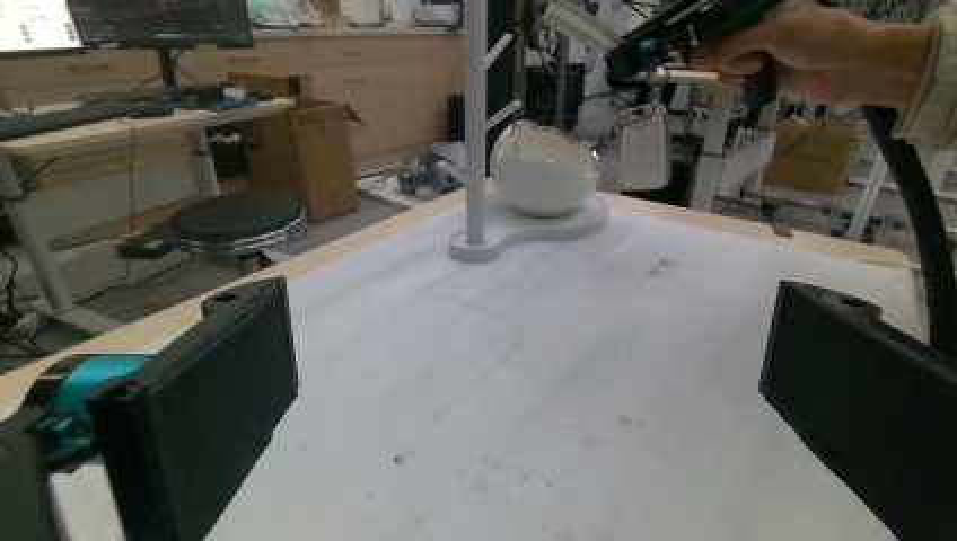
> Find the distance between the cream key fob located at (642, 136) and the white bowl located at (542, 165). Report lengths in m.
0.177 m
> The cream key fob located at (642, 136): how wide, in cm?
3.9 cm
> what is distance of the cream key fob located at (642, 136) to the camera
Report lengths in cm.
38.5 cm
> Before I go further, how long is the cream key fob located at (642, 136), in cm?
6.7 cm
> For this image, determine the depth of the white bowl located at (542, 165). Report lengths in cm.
55.2 cm
